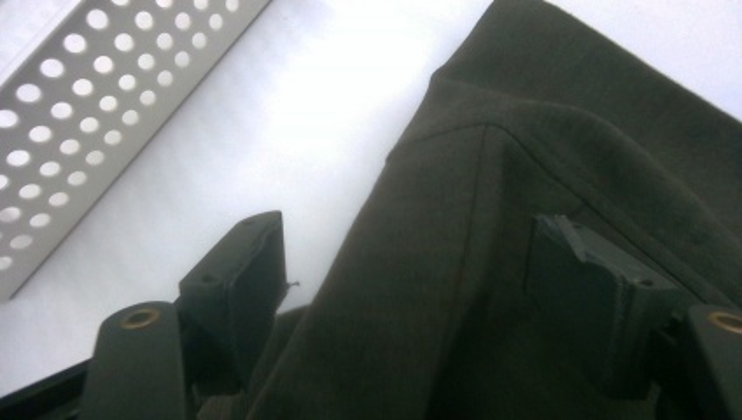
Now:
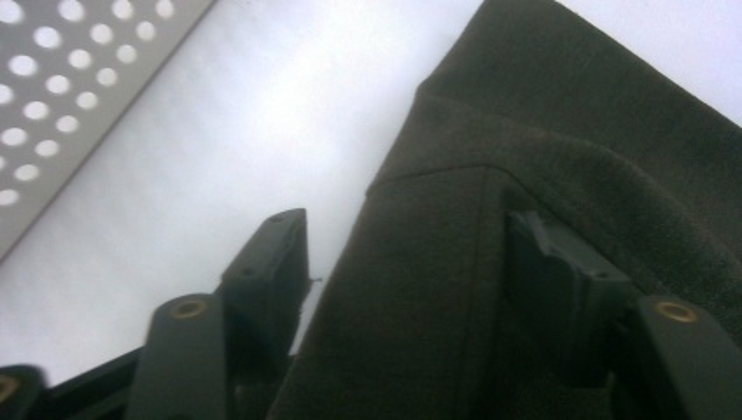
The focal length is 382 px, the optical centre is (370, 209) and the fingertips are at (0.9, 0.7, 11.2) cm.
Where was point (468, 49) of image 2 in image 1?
[475, 43]
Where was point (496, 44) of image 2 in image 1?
[500, 40]
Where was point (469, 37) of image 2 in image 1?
[477, 34]
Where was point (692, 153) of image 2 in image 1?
[680, 135]
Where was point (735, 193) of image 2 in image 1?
[722, 171]
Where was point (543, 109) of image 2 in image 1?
[543, 95]
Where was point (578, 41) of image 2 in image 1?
[572, 37]
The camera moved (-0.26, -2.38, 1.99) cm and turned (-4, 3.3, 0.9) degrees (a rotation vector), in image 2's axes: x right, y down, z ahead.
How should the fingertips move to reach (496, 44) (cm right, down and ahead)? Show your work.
In image 1: (500, 40)
Lens distortion: small
Corrected for the turn = (500, 40) rotated by (4, -3.3, -0.9) degrees = (477, 9)
Parallax in y = 9 - 44 = -35 px
Pixels from centre = 9 - 209 = -200 px
Depth = (focal length × move down - pixels from centre × move ahead) / parallax = (382 × (-2.38) - (-200) × 1.99) / (-35) = (-909.16 - (-398)) / (-35) = -511.16 / (-35) = 14.6 cm
Right of the camera = (x - centre x) × depth / focal length = (496 - 370) × 14.6 / 382 = 4.8 cm
Down from the camera = (y - centre y) × depth / focal length = (44 - 209) × 14.6 / 382 = -6.3 cm
Offset = (right, down, depth) - fingertips = (4.8, -6.3, 14.6) - (0.9, 0.7, 11.2) = (3.9, -7.0, 3.4) cm
Between the fingers? no
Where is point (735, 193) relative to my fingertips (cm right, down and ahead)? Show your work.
In image 1: (722, 171)
Lens distortion: small
Corrected for the turn = (722, 171) rotated by (4, -3.3, -0.9) degrees = (686, 141)
Parallax in y = 141 - 193 = -52 px
Pixels from centre = 141 - 209 = -68 px
Depth = (focal length × move down - pixels from centre × move ahead) / parallax = (382 × (-2.38) - (-68) × 1.99) / (-52) = (-909.16 - (-135.32)) / (-52) = -773.84 / (-52) = 14.9 cm
Right of the camera ≈ 14.4 cm
Down from the camera ≈ -0.7 cm
Offset = (right, down, depth) - fingertips = (14.4, -0.7, 14.9) - (0.9, 0.7, 11.2) = (13.5, -1.4, 3.7) cm
Between the fingers? no
